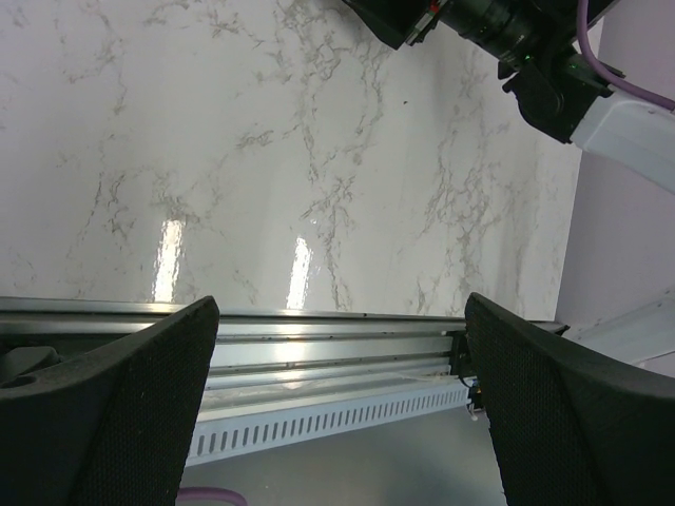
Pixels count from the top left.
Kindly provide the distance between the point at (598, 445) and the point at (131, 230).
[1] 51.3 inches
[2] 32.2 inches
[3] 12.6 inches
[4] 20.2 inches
[3]
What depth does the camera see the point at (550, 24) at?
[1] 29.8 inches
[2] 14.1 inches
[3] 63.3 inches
[2]
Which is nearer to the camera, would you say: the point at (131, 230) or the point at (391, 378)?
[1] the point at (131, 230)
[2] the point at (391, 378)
[1]
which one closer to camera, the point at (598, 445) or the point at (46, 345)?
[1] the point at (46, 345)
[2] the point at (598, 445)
[2]
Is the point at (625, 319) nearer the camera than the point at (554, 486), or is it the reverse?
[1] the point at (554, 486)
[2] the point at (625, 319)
[1]
